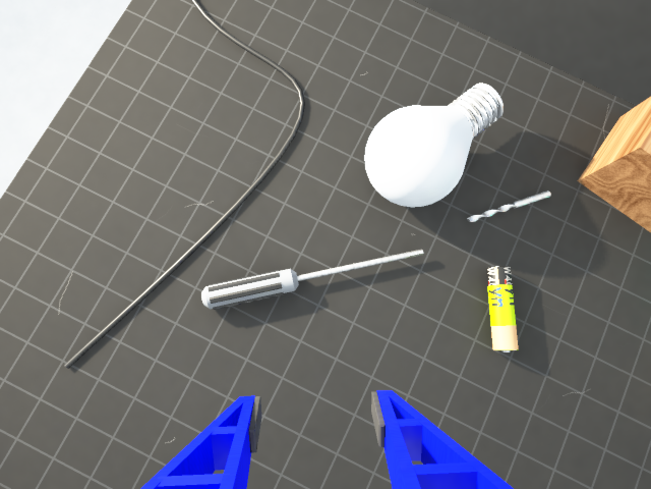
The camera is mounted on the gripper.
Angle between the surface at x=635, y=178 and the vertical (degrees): 0
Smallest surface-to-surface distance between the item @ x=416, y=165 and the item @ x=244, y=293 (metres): 0.027
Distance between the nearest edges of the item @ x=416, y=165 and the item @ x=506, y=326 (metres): 0.053
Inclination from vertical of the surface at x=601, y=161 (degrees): 0
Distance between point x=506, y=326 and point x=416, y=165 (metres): 0.111
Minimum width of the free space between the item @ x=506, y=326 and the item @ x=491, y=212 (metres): 0.031
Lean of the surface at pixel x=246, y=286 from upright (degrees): 82
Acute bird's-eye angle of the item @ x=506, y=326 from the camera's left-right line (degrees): 88
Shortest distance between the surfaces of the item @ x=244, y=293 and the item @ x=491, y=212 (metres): 0.038
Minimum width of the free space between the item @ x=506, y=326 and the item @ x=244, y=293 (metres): 0.040
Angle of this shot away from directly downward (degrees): 11
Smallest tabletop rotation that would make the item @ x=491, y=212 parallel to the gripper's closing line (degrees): 17
